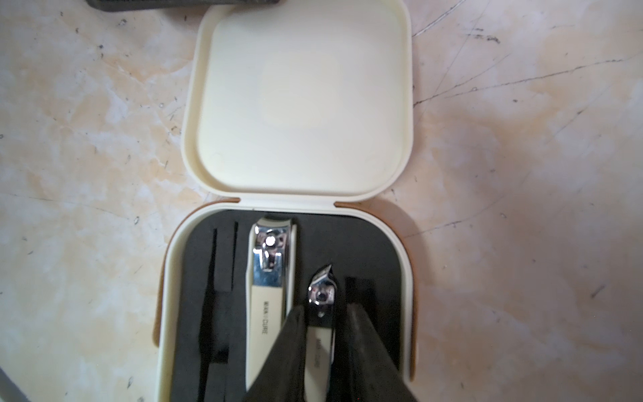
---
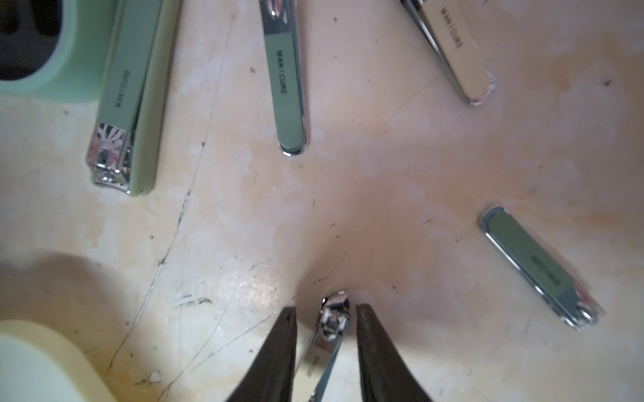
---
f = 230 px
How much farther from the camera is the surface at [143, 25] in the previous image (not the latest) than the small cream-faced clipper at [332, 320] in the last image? 3.2 cm
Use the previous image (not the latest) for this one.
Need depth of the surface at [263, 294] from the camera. 10.5 cm
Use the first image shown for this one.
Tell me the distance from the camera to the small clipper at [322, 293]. 10.3 cm
